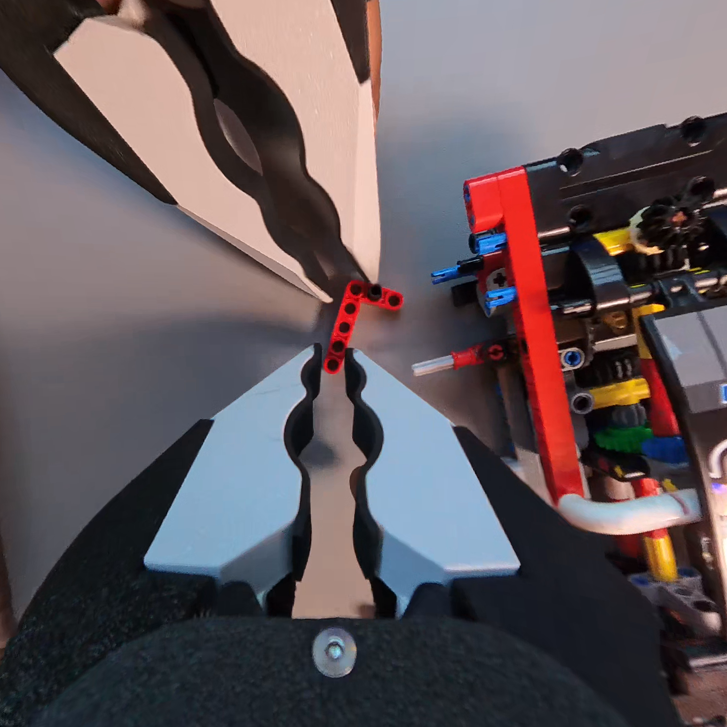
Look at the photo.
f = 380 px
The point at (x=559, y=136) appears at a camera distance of 16.2 centimetres.
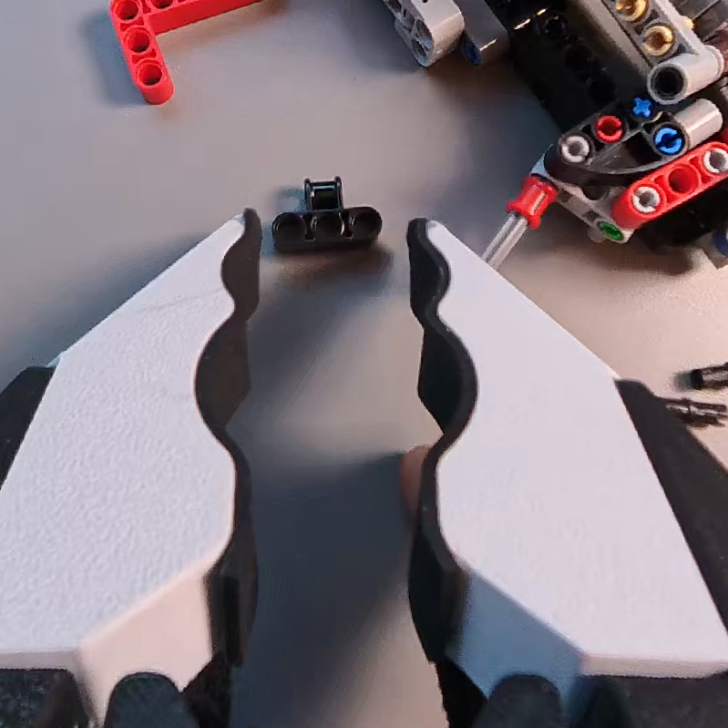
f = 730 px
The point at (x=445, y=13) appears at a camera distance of 14.7 centimetres.
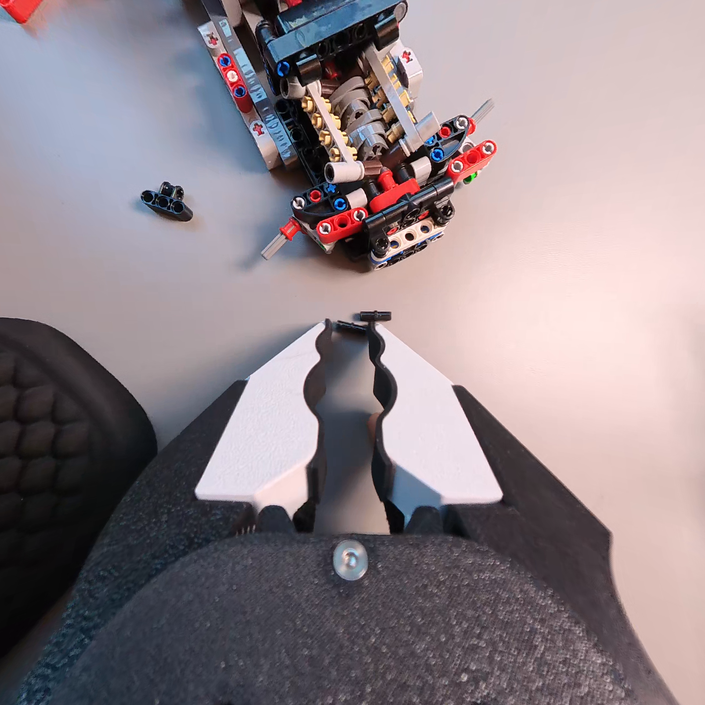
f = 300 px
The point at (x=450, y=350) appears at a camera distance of 15.6 centimetres.
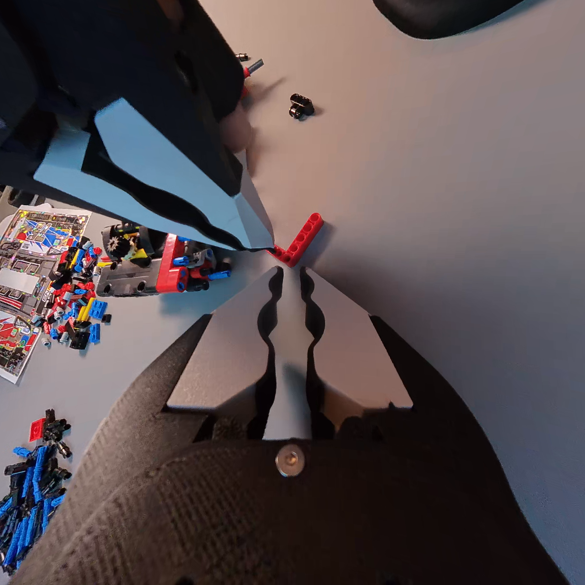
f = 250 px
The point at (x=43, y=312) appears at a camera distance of 27.4 centimetres.
